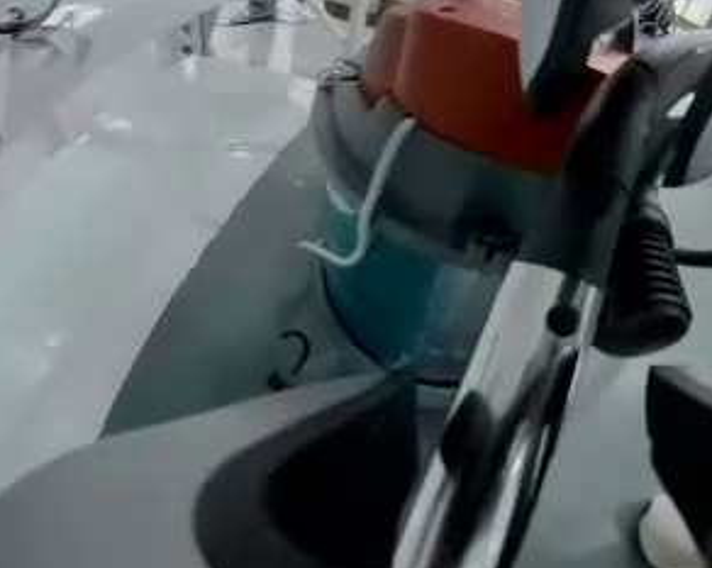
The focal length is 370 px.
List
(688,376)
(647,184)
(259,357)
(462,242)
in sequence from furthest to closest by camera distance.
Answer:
(259,357)
(462,242)
(647,184)
(688,376)

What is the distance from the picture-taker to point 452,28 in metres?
0.147

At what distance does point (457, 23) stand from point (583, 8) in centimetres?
8.5

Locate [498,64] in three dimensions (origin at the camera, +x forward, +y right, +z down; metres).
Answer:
(0.145, 0.060, -0.104)

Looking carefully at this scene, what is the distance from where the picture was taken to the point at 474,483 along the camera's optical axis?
0.312 feet

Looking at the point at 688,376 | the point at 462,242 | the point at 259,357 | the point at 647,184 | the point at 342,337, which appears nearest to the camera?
the point at 688,376

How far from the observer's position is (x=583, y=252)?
85mm

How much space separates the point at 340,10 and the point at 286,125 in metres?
1.298

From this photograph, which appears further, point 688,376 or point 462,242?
point 462,242

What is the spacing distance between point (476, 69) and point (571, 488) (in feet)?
1.642

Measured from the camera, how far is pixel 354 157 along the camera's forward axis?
235mm

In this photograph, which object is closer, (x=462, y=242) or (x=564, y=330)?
(x=564, y=330)

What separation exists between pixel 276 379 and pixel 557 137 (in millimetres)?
407

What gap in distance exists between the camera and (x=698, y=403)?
0.064m

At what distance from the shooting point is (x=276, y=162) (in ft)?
2.394

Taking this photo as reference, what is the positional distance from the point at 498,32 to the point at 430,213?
10.9 cm

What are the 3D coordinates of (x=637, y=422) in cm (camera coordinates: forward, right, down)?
(43.0, 37.4, 23.1)

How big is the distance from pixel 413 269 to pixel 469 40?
16.3 centimetres

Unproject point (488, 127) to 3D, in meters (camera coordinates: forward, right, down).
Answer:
(0.166, 0.063, -0.078)

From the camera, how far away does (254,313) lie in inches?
21.62

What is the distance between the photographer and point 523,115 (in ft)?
0.507

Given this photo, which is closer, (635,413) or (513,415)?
(513,415)

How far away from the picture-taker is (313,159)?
0.732m
